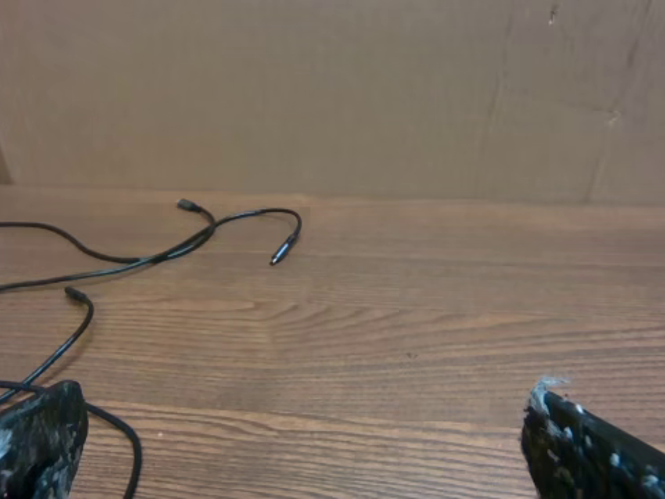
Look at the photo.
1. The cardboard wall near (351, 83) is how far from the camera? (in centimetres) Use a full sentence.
From where the picture was taken, the cardboard wall near (351, 83) is about 55.6 cm away.
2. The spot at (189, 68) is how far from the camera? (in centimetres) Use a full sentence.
From where the picture was taken, the spot at (189, 68) is about 55.7 cm away.
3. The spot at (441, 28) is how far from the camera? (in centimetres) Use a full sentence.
From where the picture was taken, the spot at (441, 28) is about 52.2 cm away.
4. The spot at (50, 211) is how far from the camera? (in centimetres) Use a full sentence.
From where the picture was taken, the spot at (50, 211) is about 57.4 cm away.
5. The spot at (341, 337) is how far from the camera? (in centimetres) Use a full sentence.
From where the picture was taken, the spot at (341, 337) is about 36.9 cm away.
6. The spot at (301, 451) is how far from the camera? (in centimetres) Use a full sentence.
From where the picture was taken, the spot at (301, 451) is about 27.6 cm away.
